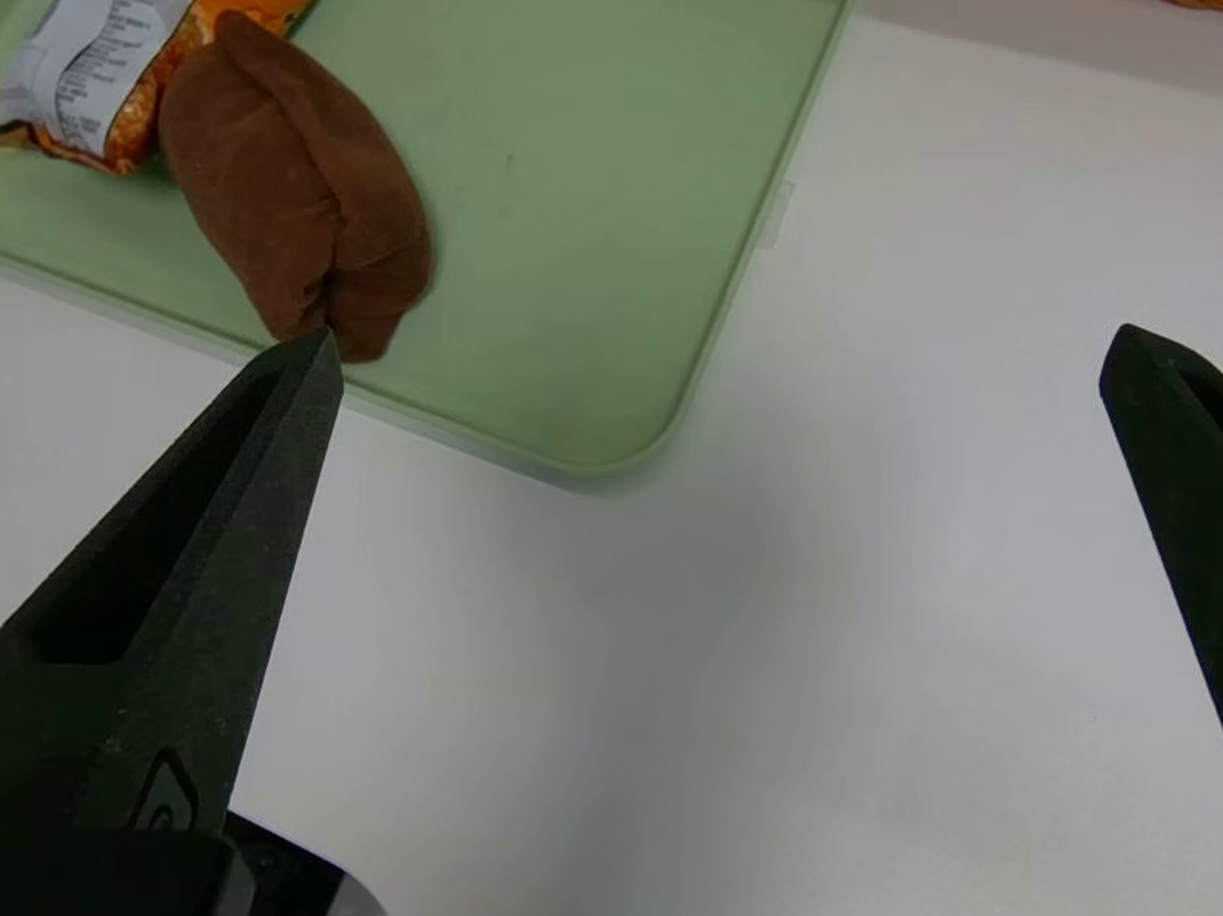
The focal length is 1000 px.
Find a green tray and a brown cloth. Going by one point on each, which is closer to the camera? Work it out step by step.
Green tray: at (579, 13), depth ≈ 42.1 cm
Brown cloth: at (285, 162), depth ≈ 33.1 cm
Comparison: 33.1 < 42.1
Closer to the camera: brown cloth
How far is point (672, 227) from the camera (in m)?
0.380
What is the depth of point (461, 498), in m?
0.355
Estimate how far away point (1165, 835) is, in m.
0.291
